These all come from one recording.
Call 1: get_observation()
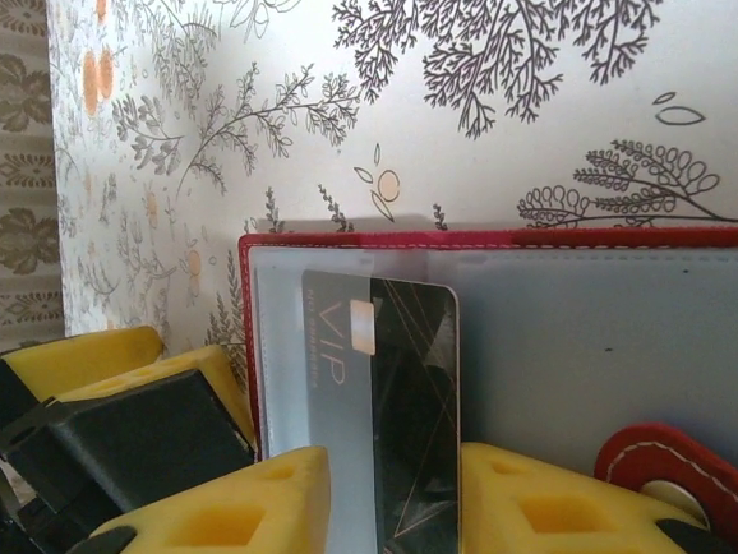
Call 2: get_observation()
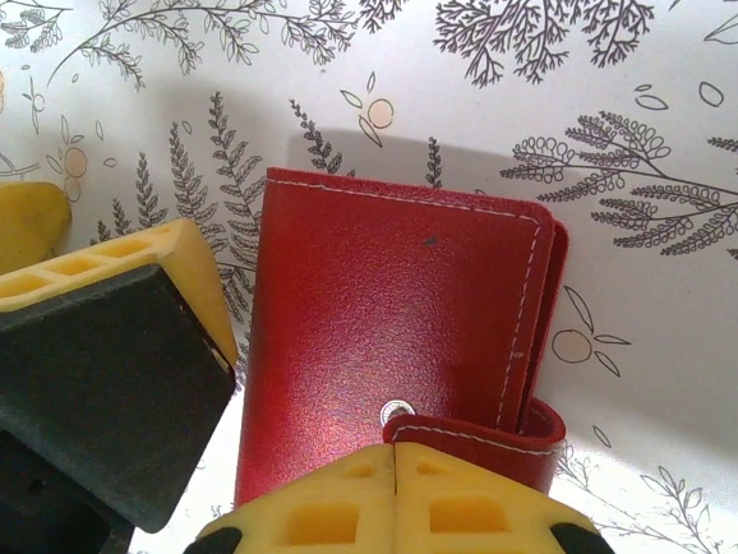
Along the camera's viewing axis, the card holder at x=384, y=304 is 105 mm out.
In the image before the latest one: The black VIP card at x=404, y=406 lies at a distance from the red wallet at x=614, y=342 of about 48 mm.
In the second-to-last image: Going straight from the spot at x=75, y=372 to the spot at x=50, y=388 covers 12 mm.
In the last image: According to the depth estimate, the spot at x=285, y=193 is 112 mm from the camera.
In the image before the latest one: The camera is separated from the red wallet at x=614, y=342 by 74 mm.
